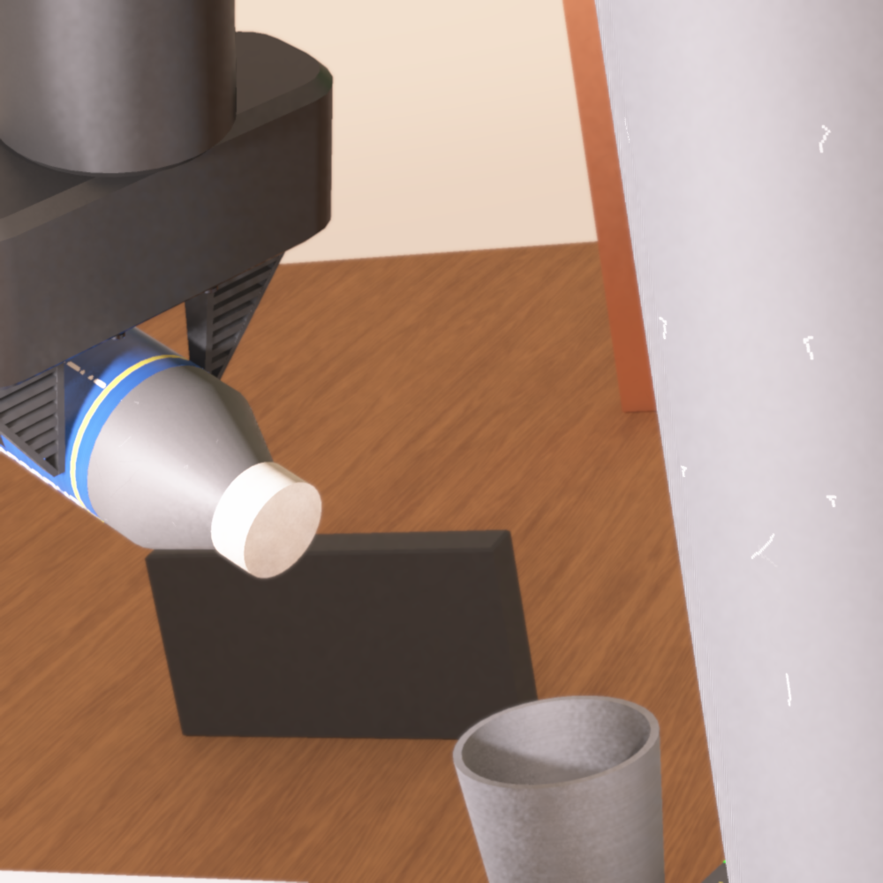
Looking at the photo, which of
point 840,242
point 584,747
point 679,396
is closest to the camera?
point 840,242

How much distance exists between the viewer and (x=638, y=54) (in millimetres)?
254

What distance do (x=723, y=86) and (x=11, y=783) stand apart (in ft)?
9.646

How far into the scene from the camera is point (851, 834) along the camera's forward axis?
0.871 feet

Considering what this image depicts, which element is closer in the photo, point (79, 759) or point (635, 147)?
point (635, 147)

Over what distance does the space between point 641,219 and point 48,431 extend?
1.410 ft

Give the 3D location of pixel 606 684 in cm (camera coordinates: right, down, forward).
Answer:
(21.2, 31.3, 307.7)

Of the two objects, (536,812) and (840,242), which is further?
(536,812)

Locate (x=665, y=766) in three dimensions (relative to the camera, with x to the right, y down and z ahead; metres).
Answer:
(0.265, 0.385, 2.825)

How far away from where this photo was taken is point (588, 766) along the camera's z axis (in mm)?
868

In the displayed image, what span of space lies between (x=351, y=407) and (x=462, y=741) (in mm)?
3626

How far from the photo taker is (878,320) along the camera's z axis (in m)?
0.242

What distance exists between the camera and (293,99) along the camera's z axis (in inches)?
25.94

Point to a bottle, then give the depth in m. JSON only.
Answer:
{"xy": [176, 458], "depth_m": 0.666}

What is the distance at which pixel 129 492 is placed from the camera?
670 mm

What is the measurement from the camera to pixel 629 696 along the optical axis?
9.946 feet

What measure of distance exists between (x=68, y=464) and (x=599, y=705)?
0.256m

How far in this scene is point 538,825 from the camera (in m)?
0.806
